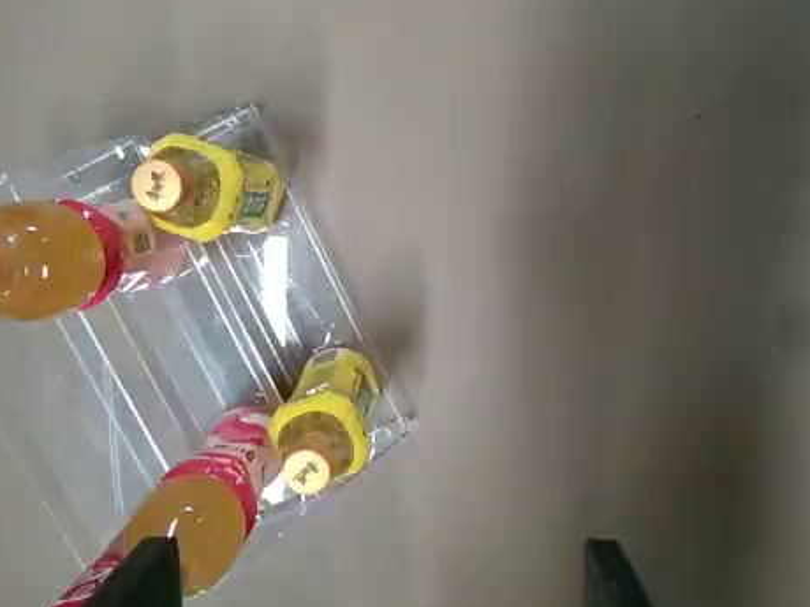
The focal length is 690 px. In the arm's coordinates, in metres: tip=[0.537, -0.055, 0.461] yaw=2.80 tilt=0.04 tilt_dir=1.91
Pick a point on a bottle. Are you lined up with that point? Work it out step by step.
Bottle: at (319, 431)
Where the gripper would land: (409, 304)
Error right in the image ≈ -0.056 m
Error up in the image ≈ -0.059 m
Image right, in the arm's axes = (cos(yaw), sin(yaw)) = (cos(2.80), sin(2.80)) = (-0.942, 0.335)
Image up, in the arm's axes = (-sin(yaw), cos(yaw)) = (-0.335, -0.942)
Move = error right * image right + error up * image up = -0.056 * (-0.942, 0.335) + (-0.059) * (-0.335, -0.942) = (0.073, 0.037) m
New position = tip + move = (0.537, -0.055) + (0.073, 0.037) = (0.610, -0.018) m
Distance to move = sqrt(0.073^2 + 0.037^2) = 0.082 m
Lined up (within 0.02 m)? 0.082 >= 0.02, so no
